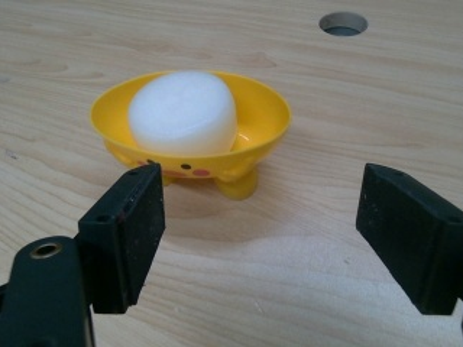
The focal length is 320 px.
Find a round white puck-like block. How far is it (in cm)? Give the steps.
Location: (181, 106)
Edge pixels: (129, 113), (235, 113)
Size in the image = 235 - 129 = 106 px
True size ≈ 6.2 cm
Depth = focal length * true size / size in the image = 320 * 6.2 / 106 = 18.7 cm
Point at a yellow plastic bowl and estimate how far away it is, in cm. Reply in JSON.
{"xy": [262, 107], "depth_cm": 20.6}
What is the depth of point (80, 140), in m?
0.27
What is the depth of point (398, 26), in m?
0.32
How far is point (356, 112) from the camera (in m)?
0.25
